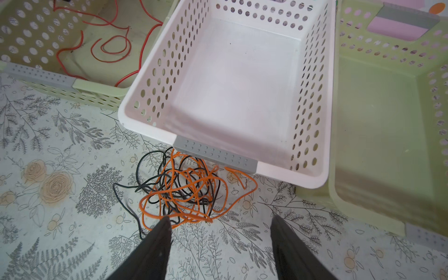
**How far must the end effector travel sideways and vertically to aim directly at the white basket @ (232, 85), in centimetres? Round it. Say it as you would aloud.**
Right: two centimetres / up: four centimetres

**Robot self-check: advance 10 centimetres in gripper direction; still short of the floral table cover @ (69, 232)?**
No

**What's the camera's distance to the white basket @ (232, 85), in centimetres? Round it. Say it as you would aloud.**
Twenty-seven centimetres

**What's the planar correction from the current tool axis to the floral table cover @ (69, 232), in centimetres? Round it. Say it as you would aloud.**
Left: nineteen centimetres / down: ten centimetres

